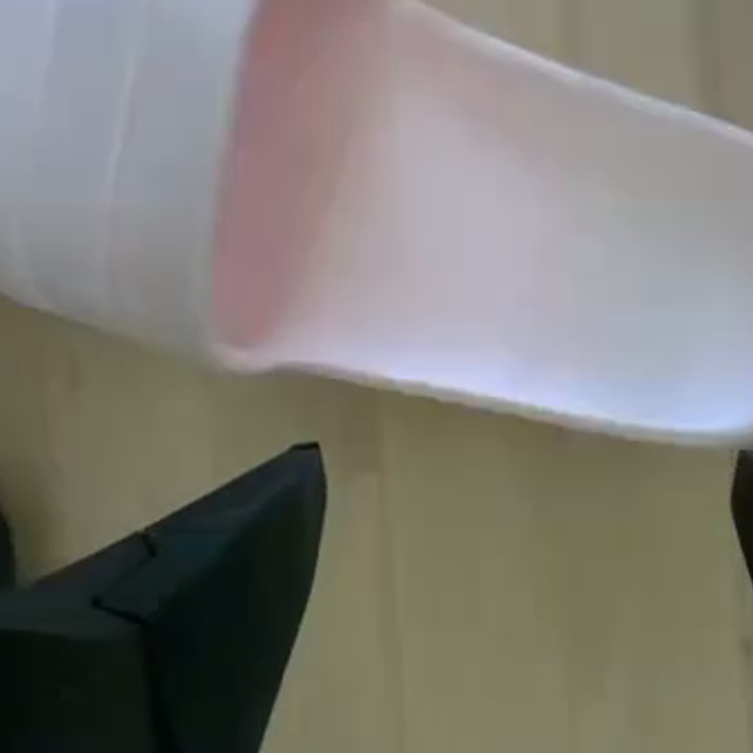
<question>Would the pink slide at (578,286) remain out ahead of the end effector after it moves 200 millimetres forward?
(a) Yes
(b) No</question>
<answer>(b)</answer>
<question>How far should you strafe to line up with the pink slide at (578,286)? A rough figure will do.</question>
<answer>Right: 19 millimetres.</answer>
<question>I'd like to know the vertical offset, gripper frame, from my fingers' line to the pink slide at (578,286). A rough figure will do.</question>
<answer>Up: 8 millimetres.</answer>
